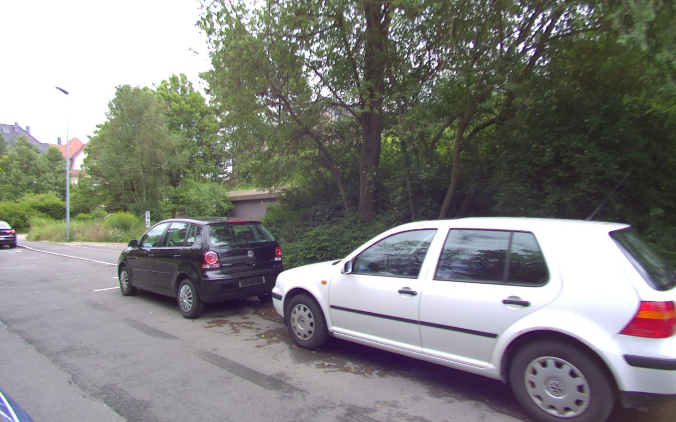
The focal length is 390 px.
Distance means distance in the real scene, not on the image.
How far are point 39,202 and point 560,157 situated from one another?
144 ft

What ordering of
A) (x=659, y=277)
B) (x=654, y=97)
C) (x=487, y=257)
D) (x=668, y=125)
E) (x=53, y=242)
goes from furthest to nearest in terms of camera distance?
(x=53, y=242) > (x=668, y=125) > (x=654, y=97) > (x=487, y=257) > (x=659, y=277)

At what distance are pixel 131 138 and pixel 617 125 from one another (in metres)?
27.1

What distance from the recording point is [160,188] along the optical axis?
2424 centimetres

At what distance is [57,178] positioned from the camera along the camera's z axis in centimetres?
4875

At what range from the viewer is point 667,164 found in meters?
5.97

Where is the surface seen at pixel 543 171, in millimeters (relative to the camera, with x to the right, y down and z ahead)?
(3189, -602, 6258)

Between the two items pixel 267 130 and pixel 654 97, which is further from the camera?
pixel 267 130

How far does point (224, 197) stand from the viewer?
87.7 feet

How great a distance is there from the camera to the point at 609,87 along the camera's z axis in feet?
18.1

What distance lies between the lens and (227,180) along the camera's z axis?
31078 millimetres

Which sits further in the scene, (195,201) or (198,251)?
(195,201)

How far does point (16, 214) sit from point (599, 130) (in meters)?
42.4

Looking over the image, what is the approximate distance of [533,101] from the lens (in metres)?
5.79

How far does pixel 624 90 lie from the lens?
567 centimetres

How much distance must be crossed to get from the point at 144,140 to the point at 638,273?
2713 centimetres

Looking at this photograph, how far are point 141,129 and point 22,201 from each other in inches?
954

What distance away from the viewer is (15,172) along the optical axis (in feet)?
146

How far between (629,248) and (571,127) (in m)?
3.82

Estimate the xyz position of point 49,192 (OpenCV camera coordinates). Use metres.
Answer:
(-30.10, -1.92, 39.58)

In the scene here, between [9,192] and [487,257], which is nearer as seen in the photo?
[487,257]

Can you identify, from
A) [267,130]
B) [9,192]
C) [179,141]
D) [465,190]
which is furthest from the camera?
[9,192]

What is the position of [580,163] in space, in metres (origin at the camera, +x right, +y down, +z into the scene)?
(3.66, -0.70, 6.12)
